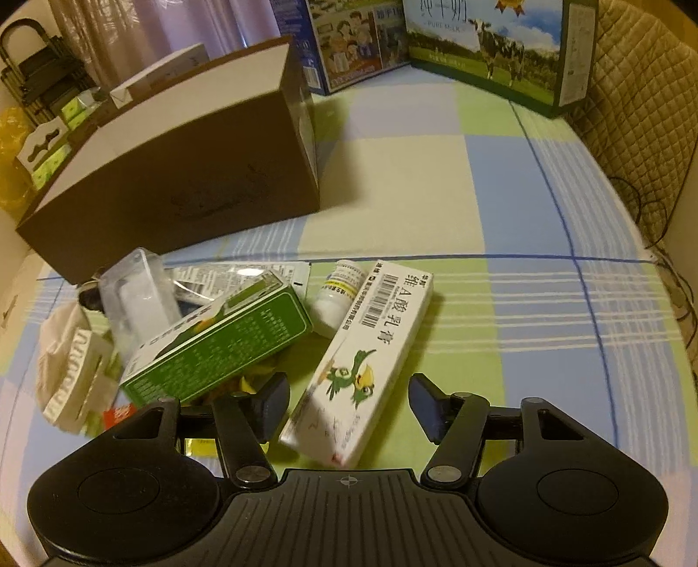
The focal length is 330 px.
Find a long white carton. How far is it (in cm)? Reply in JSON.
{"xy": [371, 349], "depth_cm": 17.3}
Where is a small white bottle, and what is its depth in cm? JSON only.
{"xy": [338, 292], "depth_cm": 20.1}
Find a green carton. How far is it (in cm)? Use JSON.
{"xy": [227, 345], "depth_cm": 16.3}
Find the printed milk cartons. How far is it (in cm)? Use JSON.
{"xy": [493, 48], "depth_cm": 29.8}
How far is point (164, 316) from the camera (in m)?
0.211
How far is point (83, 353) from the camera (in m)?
0.190
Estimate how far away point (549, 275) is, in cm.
20.4
